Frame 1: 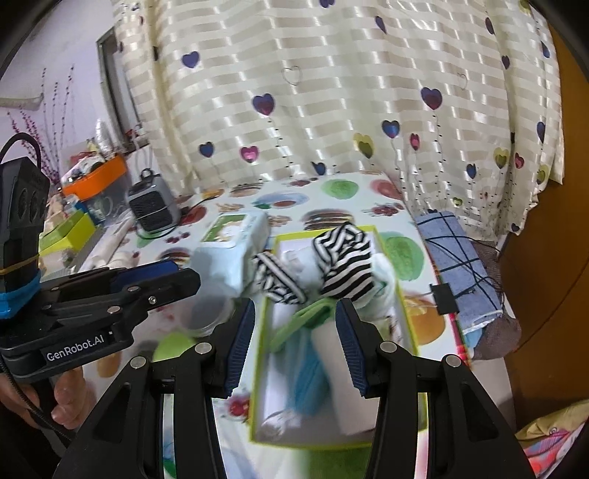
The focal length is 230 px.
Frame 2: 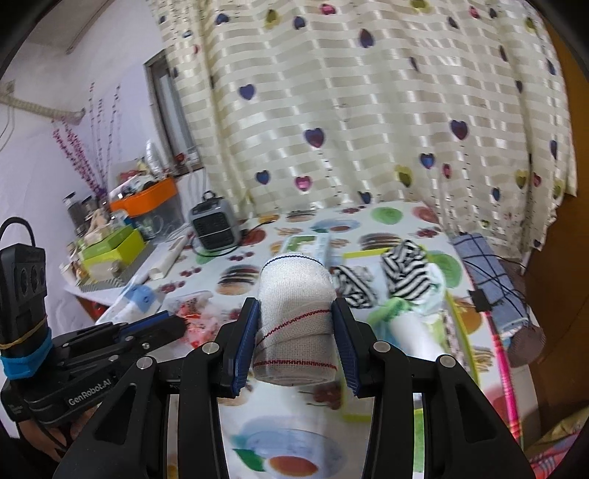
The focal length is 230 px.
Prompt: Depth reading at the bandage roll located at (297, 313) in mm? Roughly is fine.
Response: 106 millimeters

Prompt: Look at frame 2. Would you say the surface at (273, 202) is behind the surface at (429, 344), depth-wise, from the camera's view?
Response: yes

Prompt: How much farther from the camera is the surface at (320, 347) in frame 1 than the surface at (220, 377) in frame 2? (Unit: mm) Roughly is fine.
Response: 113 millimeters

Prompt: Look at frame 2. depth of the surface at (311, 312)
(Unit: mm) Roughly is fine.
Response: 108 millimeters

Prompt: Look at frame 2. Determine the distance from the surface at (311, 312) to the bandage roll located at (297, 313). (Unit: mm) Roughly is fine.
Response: 7 millimeters

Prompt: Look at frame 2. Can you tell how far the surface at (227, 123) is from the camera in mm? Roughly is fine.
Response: 589 millimeters

